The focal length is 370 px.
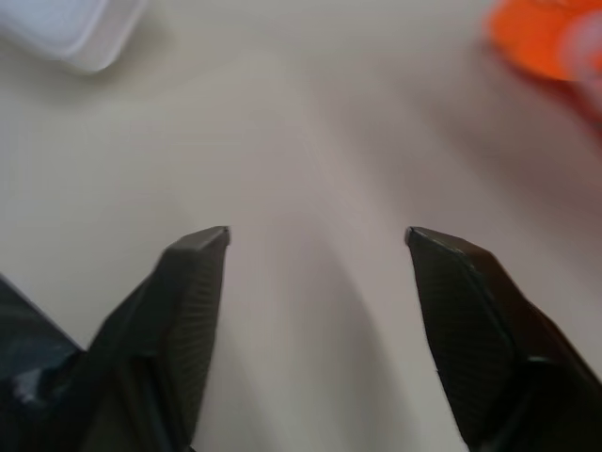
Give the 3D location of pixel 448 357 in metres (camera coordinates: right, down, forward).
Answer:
(0.031, 0.027, 0.076)

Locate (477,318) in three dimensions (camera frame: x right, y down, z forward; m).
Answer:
(0.032, 0.016, 0.065)

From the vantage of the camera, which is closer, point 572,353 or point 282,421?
point 572,353

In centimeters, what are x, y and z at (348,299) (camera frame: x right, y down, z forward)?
(1.8, 2.6, 12.8)

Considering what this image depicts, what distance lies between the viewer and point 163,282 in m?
0.07

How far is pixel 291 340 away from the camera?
122mm

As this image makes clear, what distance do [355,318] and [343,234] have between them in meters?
0.03

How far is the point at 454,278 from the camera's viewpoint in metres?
0.07

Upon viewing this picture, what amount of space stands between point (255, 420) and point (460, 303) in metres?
0.07

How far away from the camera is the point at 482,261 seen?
70 millimetres

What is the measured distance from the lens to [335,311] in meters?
0.13

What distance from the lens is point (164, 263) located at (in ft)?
0.23

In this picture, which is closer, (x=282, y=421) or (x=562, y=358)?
(x=562, y=358)

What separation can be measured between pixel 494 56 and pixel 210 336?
0.729 feet

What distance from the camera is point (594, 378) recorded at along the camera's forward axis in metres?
0.06

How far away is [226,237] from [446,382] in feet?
0.20

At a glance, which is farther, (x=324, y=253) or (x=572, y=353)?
(x=324, y=253)

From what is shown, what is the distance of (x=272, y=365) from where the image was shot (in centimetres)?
11.8

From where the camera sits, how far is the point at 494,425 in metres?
0.06
